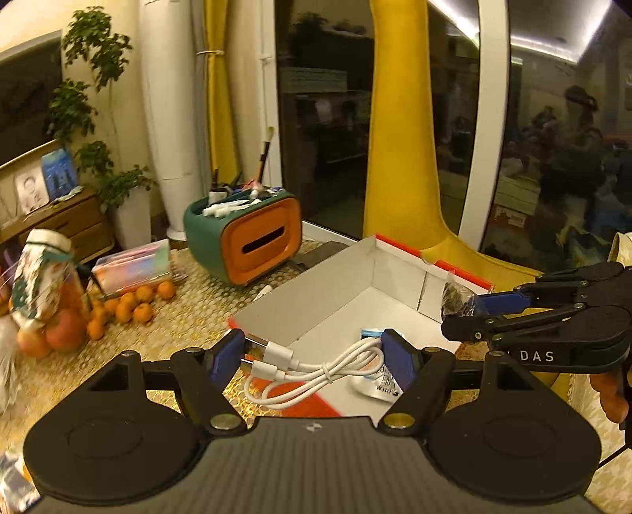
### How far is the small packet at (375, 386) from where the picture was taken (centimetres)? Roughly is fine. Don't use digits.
thirty-four centimetres

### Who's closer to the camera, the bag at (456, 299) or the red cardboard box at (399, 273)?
the bag

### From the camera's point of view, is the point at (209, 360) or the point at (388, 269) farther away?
the point at (388, 269)

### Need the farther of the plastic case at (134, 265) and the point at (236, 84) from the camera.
the point at (236, 84)

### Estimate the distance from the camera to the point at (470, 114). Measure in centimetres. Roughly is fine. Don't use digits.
eighty-six centimetres

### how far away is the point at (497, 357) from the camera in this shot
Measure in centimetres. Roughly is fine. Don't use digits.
eight centimetres

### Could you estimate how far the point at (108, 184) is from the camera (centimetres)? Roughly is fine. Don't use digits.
one hundred twenty-six centimetres

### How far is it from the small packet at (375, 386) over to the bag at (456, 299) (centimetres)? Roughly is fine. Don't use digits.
nineteen centimetres

